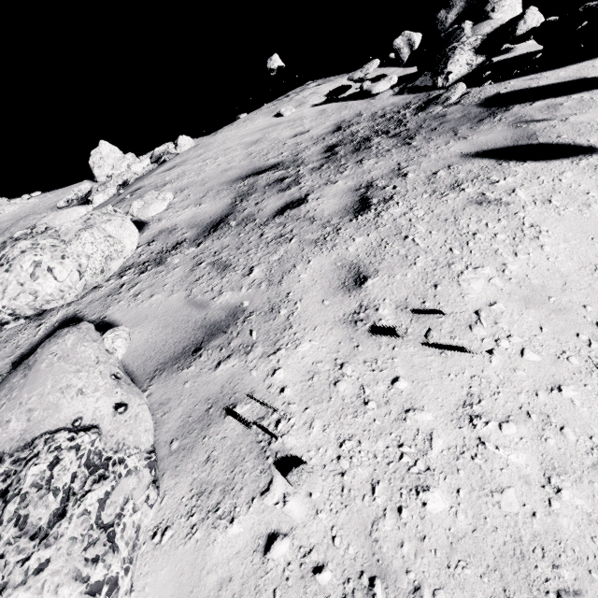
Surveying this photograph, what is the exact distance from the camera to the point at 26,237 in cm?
290

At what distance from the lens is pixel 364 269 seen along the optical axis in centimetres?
246

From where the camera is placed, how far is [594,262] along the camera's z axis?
2080 mm

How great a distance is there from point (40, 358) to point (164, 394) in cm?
85

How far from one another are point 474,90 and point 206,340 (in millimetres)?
7184

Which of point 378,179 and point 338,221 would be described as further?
point 378,179

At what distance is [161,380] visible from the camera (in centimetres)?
215

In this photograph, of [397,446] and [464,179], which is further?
[464,179]

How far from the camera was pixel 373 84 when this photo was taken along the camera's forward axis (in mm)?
8242

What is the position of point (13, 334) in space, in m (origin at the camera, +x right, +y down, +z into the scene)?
(-3.29, 0.41, 3.44)

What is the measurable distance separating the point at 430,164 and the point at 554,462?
11.7 feet

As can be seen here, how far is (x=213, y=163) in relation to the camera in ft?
22.1

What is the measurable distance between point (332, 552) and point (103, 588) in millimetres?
880

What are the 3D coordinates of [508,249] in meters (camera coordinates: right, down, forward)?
(1.60, -0.37, 2.28)

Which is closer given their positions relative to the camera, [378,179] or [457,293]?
[457,293]

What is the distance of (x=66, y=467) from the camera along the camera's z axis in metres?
1.41

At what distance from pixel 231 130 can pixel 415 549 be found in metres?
11.9

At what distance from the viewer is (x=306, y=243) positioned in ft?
10.1

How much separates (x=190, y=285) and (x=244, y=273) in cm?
63

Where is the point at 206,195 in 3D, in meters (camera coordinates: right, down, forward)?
(-1.60, -1.79, 5.19)

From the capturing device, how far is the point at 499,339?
5.88 ft

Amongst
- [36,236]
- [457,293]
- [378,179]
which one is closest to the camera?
[457,293]

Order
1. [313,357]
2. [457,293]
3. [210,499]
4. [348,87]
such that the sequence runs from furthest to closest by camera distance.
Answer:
[348,87] > [457,293] > [313,357] > [210,499]
